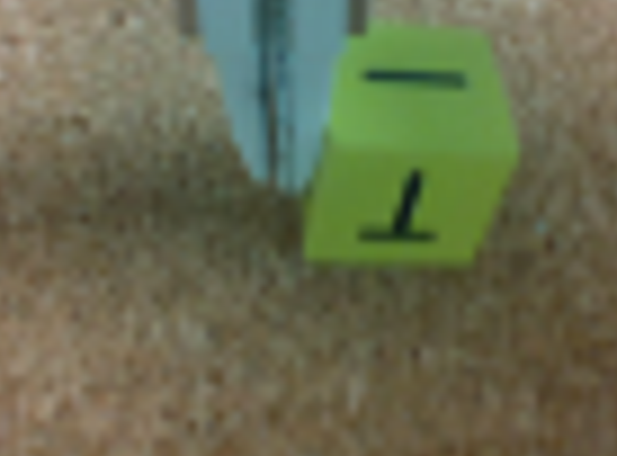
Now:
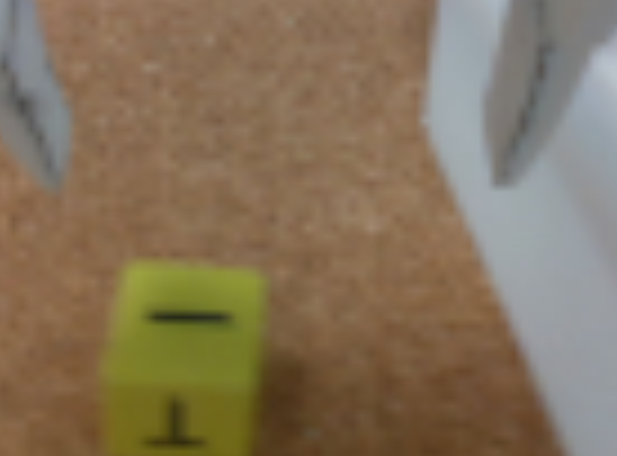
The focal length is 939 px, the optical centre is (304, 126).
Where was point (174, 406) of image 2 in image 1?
[412, 182]
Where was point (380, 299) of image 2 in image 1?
[567, 79]
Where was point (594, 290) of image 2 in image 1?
out of view
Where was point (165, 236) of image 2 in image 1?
hidden
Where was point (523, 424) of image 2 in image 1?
out of view
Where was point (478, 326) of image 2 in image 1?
out of view
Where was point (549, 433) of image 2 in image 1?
out of view
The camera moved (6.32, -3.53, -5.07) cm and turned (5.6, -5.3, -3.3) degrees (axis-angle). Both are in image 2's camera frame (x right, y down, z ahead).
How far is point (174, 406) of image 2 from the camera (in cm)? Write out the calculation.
Same point in image 1: (412, 182)
Lens distortion: small
With the camera's turn undone = (412, 182) rotated by (-5.6, 5.3, 3.3) degrees = (497, 285)
Shift in x = 497 - 174 = 323 px
Pixels from centre = 497 - 304 = 193 px
Depth = (focal length * move right - pixels from centre * move ahead) / shift = (939 * 6.32 - 193 * (-5.07)) / 323 = (5934.48 - (-978.51)) / 323 = 6912.99 / 323 = 21.4 cm
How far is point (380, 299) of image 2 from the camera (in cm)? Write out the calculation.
Same point in image 1: (567, 79)
Lens distortion: small
With the camera's turn undone = (567, 79) rotated by (-5.6, 5.3, 3.3) degrees = (663, 189)
Shift in x = 663 - 380 = 283 px
Pixels from centre = 663 - 304 = 359 px
Depth = (focal length * move right - pixels from centre * move ahead) / shift = (939 * 6.32 - 359 * (-5.07)) / 283 = (5934.48 - (-1820.13)) / 283 = 7754.61 / 283 = 27.4 cm
